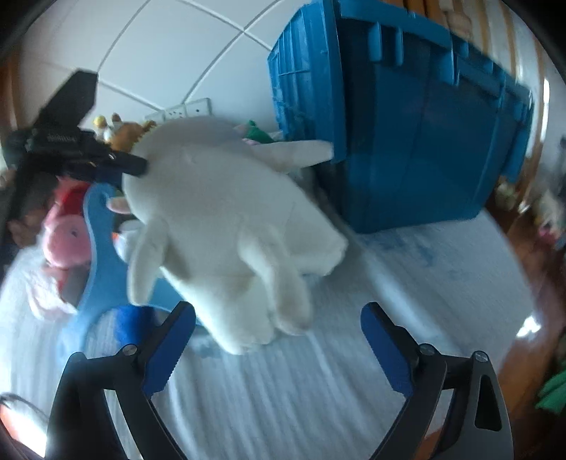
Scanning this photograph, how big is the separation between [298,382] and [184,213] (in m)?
0.17

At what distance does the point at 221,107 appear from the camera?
2.224 feet

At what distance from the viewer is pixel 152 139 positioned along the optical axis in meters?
0.17

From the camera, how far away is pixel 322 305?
0.727 feet

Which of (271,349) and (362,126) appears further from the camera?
(271,349)

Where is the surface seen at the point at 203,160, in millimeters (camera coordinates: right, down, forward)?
(-62, -68, 164)

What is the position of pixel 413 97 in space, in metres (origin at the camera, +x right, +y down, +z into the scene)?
(0.127, -0.136, 0.143)

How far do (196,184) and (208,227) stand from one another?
0.122 feet

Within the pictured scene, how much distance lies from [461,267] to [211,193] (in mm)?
331

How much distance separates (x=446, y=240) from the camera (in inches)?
10.66

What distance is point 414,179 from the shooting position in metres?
0.22

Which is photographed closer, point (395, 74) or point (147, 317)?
point (395, 74)

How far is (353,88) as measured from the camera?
14.0cm

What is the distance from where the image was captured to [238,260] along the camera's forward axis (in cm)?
16.0

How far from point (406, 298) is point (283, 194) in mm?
174

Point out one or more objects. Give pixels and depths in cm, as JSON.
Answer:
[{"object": "table", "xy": [354, 372], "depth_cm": 16.5}]

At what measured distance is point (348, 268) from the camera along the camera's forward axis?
25.5cm

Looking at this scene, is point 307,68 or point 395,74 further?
point 307,68
